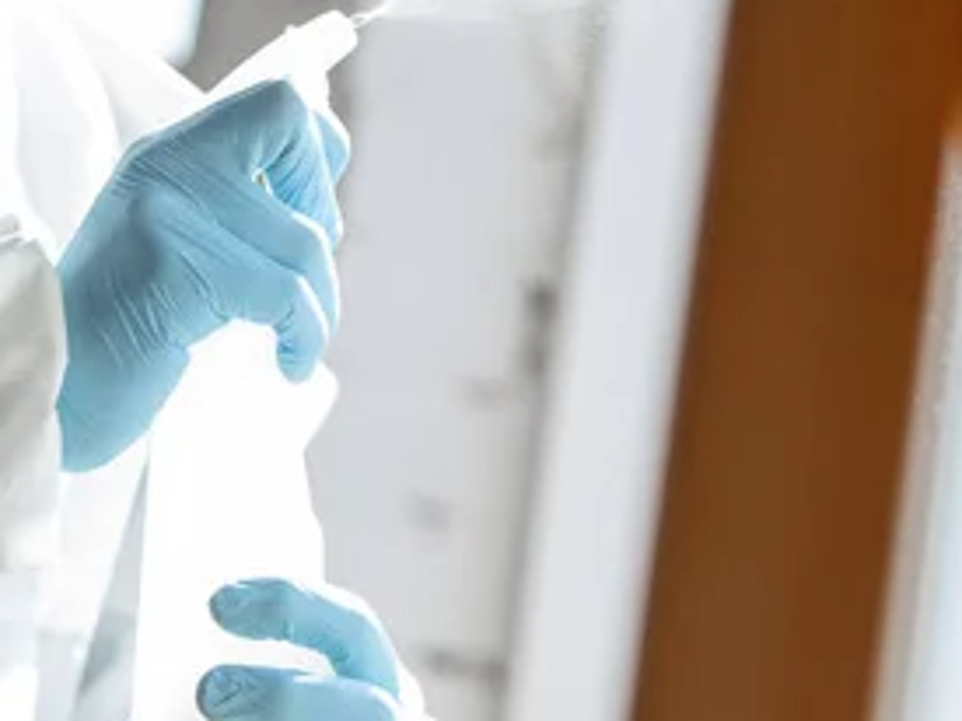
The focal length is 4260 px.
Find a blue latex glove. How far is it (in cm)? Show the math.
Pixel: (197, 260)
Opposite edges: (64, 467), (313, 117)
Apparent size = √((313 − 64)² + (467 − 117)²) = 430 px
Real size ≈ 13.8 cm
Distance from the camera = focal length × real size / apparent size = 4260 × 13.8 / 430 = 136.7 cm
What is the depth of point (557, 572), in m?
1.753
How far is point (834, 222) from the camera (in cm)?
147.2
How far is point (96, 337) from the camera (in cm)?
136.1
